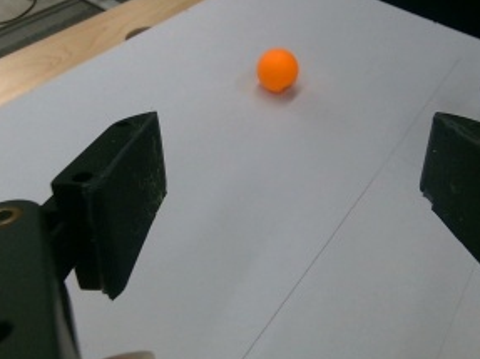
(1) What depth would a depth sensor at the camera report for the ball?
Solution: 13.1 in
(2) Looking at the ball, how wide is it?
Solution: 1.5 in
